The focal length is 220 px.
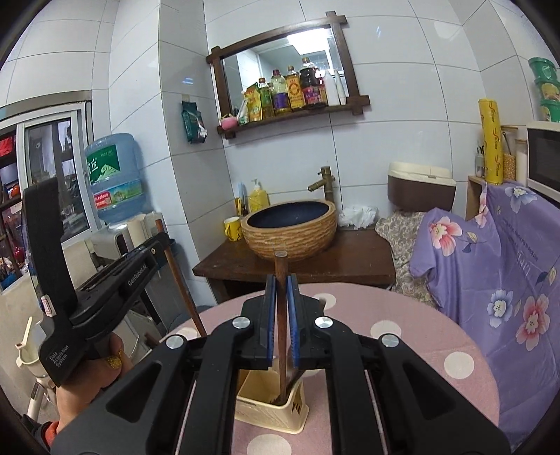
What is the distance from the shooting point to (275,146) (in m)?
1.021

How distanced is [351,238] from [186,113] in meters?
0.896

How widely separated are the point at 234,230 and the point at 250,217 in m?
0.203

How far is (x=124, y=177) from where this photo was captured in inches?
28.17

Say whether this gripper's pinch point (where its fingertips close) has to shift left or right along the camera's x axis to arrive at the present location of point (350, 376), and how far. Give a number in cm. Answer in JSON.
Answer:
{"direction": "right", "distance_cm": 1.9}

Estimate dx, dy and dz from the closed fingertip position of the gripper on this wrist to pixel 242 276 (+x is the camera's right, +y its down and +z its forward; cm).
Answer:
(-14.0, 14.6, 63.2)

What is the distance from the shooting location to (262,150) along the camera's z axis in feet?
3.444

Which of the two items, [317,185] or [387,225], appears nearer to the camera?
[387,225]

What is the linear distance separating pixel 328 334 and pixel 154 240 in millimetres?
179

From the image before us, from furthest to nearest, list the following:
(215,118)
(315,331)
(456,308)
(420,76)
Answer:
(215,118)
(420,76)
(456,308)
(315,331)

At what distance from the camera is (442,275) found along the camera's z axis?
0.470m

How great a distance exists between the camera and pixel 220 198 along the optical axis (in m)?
1.083

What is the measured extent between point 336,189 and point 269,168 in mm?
350

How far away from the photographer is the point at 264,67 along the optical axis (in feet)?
2.894

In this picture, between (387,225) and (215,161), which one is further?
(215,161)

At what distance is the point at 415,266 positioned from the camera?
51.2 centimetres

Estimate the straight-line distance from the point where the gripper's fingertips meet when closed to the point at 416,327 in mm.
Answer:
422

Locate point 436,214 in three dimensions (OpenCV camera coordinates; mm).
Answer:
(511, -38, 569)

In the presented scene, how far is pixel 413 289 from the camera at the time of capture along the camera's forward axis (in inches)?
21.92

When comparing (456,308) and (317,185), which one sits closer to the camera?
(456,308)

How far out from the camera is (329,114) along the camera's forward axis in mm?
880

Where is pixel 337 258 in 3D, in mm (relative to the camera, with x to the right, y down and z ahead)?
(198, 113, 730)

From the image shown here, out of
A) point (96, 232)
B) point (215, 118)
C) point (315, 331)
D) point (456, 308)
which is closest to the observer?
point (315, 331)

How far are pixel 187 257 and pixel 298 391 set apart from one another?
86.6 centimetres

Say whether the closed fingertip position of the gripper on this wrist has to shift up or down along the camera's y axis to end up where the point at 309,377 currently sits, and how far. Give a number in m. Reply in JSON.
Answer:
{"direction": "down", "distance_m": 0.248}

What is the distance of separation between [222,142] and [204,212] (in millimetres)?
423

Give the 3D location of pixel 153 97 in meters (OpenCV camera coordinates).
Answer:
(-0.553, -0.556, 0.687)
